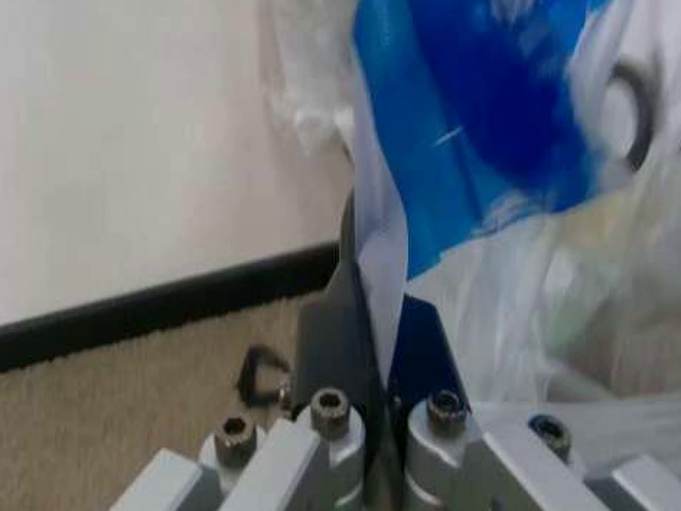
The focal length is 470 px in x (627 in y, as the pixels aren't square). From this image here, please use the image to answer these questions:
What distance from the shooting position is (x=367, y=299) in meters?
0.12

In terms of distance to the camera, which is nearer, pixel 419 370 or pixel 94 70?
pixel 419 370

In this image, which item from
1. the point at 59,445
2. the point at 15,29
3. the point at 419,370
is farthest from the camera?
the point at 59,445

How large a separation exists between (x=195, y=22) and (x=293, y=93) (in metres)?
0.10

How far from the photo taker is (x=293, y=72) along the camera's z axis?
0.38m

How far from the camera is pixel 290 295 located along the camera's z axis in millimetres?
584

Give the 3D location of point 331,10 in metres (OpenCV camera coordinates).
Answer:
(-0.008, -0.141, 0.371)

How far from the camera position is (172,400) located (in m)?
0.51

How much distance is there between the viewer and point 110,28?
394 mm

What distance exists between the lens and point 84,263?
49.2 cm

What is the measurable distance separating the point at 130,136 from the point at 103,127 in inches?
0.95

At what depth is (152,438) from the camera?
48.2 centimetres

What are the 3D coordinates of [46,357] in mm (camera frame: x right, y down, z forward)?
(-348, 90, 532)

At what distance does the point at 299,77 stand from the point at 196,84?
0.11 meters

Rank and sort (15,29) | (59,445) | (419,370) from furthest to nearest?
1. (59,445)
2. (15,29)
3. (419,370)

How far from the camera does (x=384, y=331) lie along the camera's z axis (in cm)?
11.2

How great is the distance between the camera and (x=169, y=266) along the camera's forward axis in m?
0.52

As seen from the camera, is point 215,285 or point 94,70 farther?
point 215,285

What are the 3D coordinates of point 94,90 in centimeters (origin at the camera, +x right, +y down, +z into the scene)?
(-22.0, -11.0, 41.3)

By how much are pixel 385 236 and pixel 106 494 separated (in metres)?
0.44

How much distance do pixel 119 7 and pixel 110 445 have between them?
0.32m

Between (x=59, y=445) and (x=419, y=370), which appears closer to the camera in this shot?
(x=419, y=370)

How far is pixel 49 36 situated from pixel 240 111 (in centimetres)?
16.5
